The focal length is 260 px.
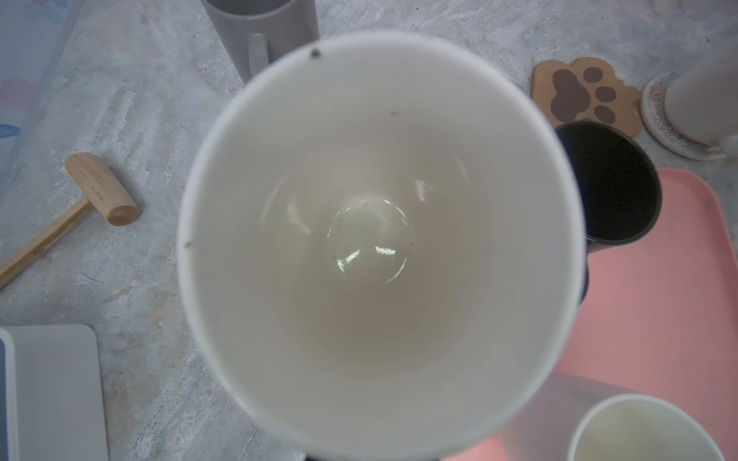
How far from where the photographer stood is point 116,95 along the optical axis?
297 mm

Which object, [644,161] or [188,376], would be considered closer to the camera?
[644,161]

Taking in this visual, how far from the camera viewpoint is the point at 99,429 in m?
0.211

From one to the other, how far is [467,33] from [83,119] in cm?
45.8

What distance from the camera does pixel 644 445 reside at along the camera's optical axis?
0.151m

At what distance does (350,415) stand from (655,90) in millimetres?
454

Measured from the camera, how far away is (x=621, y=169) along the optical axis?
181mm

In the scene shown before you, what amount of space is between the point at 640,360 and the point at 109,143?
56.1 cm

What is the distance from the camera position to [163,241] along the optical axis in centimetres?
25.6

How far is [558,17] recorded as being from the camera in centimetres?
32.9

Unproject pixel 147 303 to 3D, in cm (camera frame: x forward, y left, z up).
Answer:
(24.2, 20.2, -5.8)

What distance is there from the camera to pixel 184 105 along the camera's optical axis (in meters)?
0.294

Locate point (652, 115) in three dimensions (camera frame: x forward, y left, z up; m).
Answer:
(0.287, -0.320, 0.126)

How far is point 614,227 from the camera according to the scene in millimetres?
180

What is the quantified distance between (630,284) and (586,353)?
0.257 ft

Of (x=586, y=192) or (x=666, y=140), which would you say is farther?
(x=666, y=140)

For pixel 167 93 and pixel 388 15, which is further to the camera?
pixel 388 15
